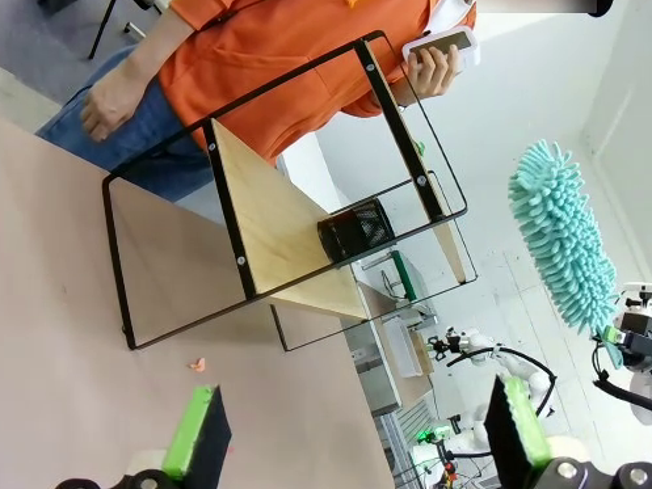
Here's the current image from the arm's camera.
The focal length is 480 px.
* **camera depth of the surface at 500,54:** 2.12 meters
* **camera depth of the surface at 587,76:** 2.41 meters
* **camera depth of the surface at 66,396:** 0.35 meters
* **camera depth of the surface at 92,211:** 0.48 meters
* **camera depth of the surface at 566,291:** 0.54 meters
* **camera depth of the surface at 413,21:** 0.66 meters
